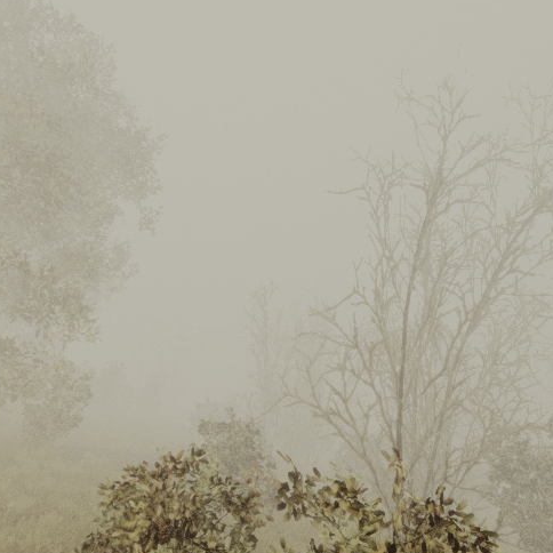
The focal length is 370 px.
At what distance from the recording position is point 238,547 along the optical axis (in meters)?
4.41

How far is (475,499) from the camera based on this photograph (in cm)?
2559

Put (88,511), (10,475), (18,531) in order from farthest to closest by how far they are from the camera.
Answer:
(10,475) → (88,511) → (18,531)

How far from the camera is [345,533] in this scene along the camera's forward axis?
11.2 feet

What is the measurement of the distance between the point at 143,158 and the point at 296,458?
18689 mm

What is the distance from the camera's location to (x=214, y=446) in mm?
10145

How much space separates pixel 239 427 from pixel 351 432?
1358 centimetres

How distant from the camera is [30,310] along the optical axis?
35.1 feet

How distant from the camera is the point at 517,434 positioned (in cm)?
1160

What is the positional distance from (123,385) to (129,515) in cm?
3286

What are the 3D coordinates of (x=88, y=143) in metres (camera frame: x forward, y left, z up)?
(13.96, 7.33, 5.15)

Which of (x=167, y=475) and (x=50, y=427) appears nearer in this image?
(x=167, y=475)

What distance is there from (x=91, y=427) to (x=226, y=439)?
11306 mm

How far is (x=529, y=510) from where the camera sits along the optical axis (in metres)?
11.0

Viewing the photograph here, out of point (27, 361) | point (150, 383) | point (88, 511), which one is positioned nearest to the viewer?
point (88, 511)

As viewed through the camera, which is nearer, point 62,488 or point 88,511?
point 88,511

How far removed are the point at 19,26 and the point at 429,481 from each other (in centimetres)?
1798

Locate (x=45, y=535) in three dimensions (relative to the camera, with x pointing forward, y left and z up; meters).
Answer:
(5.66, 3.69, -4.12)

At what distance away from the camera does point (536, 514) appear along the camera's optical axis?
35.5 feet

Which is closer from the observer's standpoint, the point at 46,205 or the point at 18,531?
the point at 18,531

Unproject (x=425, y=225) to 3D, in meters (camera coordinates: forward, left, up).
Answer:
(7.64, -3.04, 1.03)

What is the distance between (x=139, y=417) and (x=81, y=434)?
14.1 m

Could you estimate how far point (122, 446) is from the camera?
1666 centimetres
